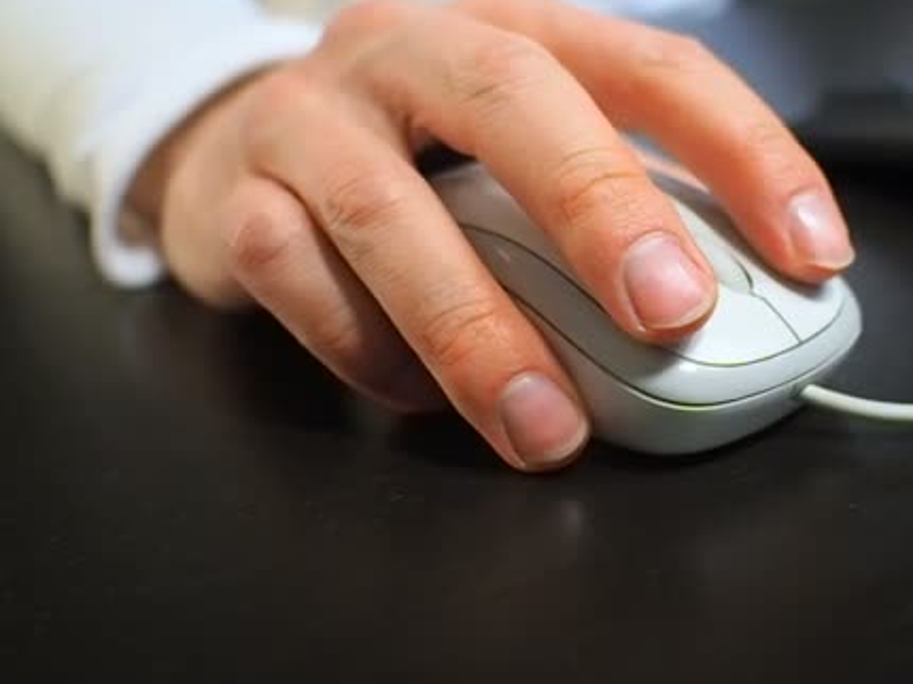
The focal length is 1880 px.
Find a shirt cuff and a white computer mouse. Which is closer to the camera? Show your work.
Shirt cuff: pixel (158, 120), depth ≈ 48.5 cm
White computer mouse: pixel (688, 370), depth ≈ 34.7 cm
Compare the depths: 34.7 < 48.5
Closer to the camera: white computer mouse
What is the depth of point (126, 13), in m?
0.548
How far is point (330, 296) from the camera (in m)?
0.387
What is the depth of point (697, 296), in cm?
34.3
